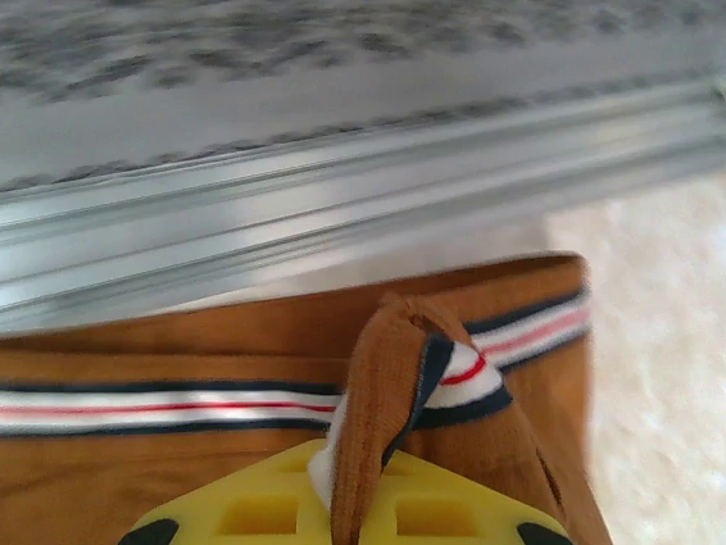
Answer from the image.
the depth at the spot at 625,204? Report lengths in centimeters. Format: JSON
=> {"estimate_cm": 29.6}
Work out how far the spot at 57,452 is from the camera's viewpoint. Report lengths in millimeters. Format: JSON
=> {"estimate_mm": 171}
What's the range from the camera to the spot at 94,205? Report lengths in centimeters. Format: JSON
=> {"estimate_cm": 19.2}
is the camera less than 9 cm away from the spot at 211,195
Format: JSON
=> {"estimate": false}
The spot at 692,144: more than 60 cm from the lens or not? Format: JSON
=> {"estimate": false}
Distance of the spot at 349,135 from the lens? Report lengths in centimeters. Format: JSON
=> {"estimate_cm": 23.6}
